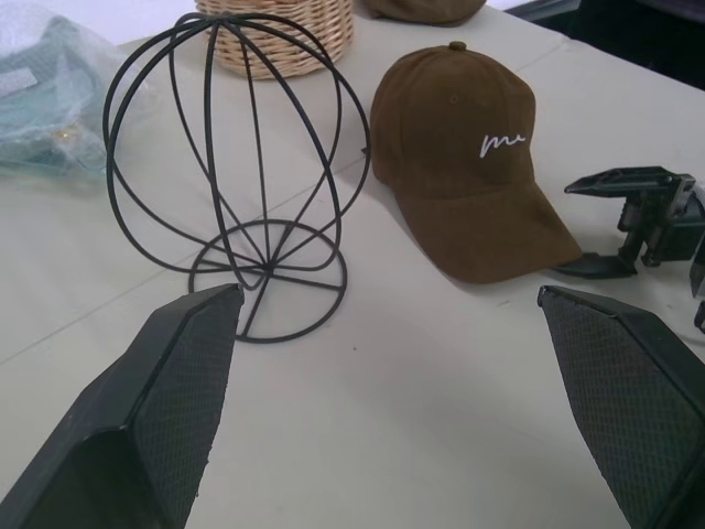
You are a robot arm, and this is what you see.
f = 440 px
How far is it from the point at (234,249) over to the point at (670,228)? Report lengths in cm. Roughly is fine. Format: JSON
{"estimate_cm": 33}
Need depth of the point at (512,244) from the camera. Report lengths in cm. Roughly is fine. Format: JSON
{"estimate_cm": 35}
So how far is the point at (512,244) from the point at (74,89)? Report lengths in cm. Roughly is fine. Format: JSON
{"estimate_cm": 43}
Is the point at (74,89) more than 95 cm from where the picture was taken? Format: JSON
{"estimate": false}
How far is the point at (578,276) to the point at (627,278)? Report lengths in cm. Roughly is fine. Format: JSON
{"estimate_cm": 4}
